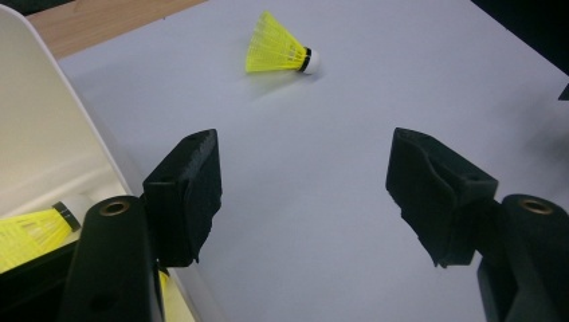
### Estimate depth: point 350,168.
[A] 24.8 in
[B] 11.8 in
B

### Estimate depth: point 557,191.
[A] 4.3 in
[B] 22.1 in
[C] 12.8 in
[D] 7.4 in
C

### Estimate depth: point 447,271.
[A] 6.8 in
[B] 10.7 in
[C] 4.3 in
B

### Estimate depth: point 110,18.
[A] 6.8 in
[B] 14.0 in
B

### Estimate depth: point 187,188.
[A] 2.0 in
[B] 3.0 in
B

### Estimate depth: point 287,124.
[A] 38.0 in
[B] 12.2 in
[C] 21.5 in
B

